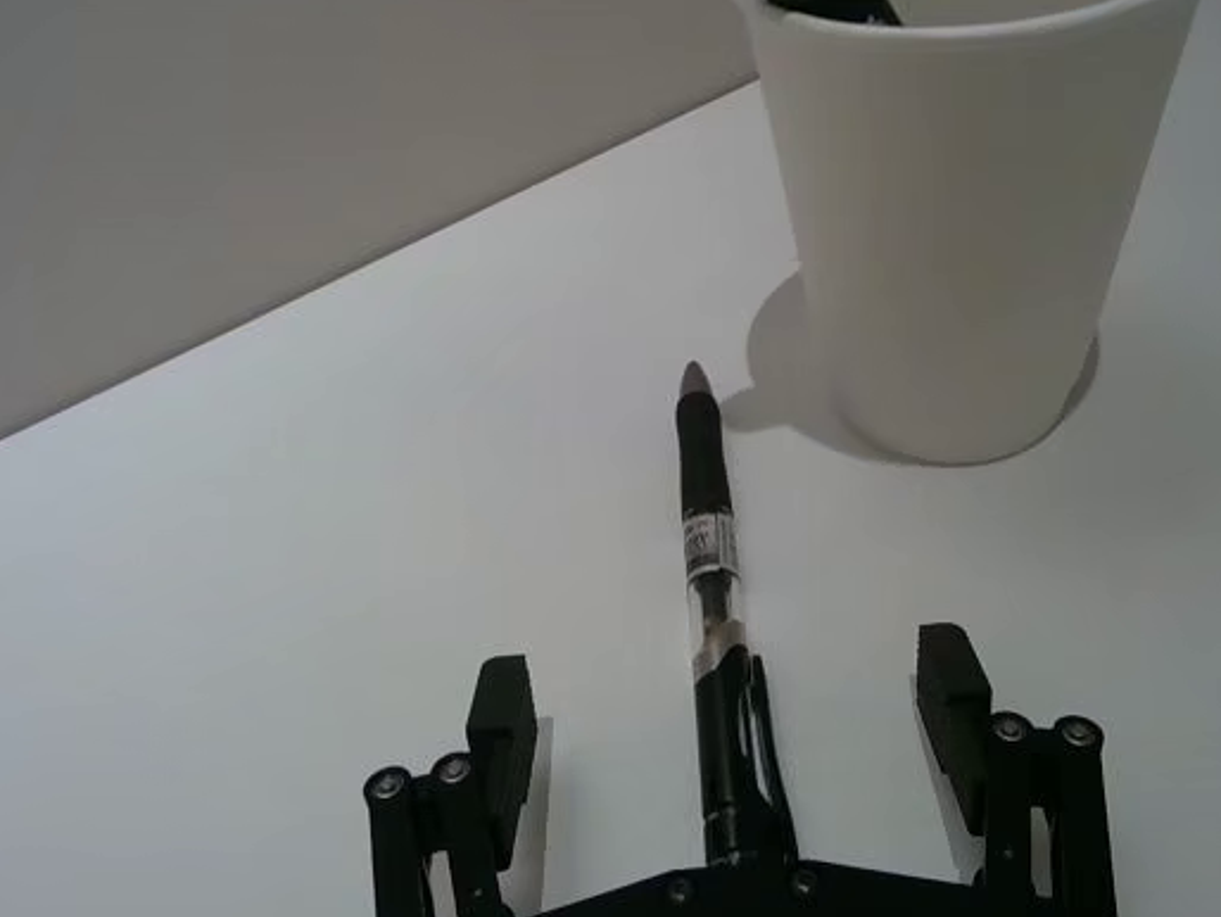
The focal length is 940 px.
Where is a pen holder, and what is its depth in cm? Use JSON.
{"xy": [970, 165], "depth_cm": 16.8}
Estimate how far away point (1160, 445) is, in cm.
24.3
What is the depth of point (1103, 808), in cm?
14.5
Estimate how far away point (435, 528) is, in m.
0.25
